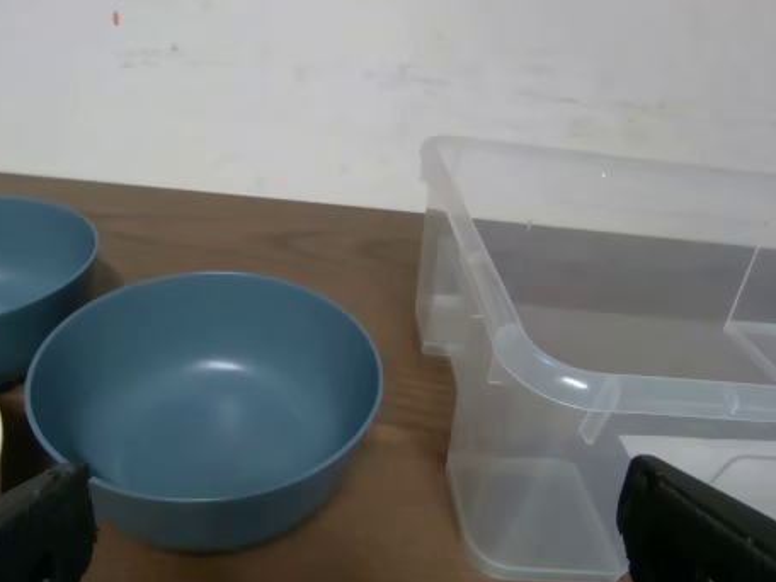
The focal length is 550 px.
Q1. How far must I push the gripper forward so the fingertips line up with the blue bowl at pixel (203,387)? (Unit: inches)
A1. about 8.3 in

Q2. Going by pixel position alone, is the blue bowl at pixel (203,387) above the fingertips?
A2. yes

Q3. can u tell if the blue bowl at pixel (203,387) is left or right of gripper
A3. left

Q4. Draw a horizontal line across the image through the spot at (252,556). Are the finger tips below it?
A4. no

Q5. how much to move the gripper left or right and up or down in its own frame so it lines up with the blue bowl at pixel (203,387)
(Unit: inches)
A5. left 3.5 in, then down 5.1 in

